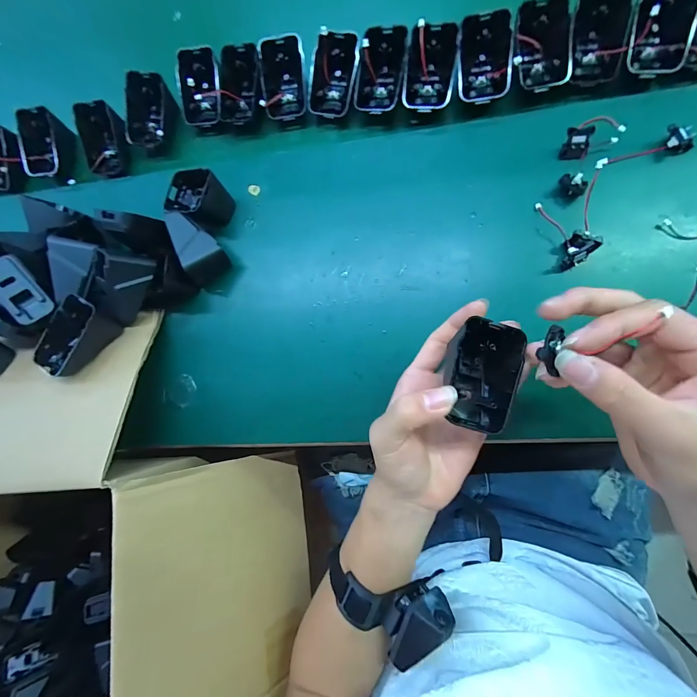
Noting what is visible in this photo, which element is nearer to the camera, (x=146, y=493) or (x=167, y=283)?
(x=146, y=493)

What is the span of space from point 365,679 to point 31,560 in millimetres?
503

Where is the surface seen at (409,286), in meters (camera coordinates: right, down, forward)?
(0.057, -0.058, 0.308)

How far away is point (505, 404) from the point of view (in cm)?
21.1

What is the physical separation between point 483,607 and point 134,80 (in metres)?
0.618

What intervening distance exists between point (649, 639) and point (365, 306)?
39.4 cm

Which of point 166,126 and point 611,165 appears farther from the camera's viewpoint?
point 166,126

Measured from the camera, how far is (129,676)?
0.236 m

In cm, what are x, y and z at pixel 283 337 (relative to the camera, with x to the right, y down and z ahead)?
(-6.5, -1.1, 33.1)

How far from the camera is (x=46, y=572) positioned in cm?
47.5

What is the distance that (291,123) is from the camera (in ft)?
1.152

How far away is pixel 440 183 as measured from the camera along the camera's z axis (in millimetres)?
322

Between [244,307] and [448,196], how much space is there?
0.749 ft

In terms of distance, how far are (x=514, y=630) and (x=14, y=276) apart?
20.60 inches

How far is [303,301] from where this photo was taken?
0.325 metres

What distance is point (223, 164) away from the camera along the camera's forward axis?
36.7cm

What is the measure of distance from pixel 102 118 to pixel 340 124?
259 mm

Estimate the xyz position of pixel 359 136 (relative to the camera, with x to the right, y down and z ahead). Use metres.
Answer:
(0.012, -0.223, 0.347)

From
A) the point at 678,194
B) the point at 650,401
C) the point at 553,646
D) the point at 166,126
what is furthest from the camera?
the point at 166,126

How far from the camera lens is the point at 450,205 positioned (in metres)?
0.314

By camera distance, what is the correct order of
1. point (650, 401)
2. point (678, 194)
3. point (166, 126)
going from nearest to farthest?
point (650, 401) → point (678, 194) → point (166, 126)

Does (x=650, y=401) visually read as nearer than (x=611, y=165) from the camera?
Yes

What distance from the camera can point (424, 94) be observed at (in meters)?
0.326
